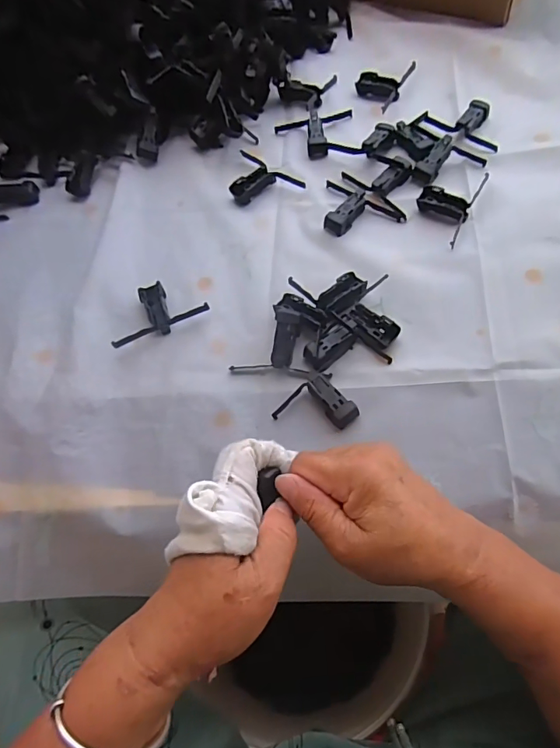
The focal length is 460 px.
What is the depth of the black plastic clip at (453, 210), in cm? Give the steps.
Opposite edges: (487, 173), (450, 247)
Physical span ≈ 7.7 cm
Span in pixels = √((487 - 450)² + (247 - 173)²) = 83 px
Depth = focal length × physical span / span in pixels = 460 × 7.7 / 83 = 42.7 cm
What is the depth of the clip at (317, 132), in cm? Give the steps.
Opposite edges: (274, 128), (351, 117)
Physical span ≈ 8.0 cm
Span in pixels = √((351 - 274)² + (128 - 117)²) = 78 px
Depth = focal length × physical span / span in pixels = 460 × 8.0 / 78 = 47.2 cm
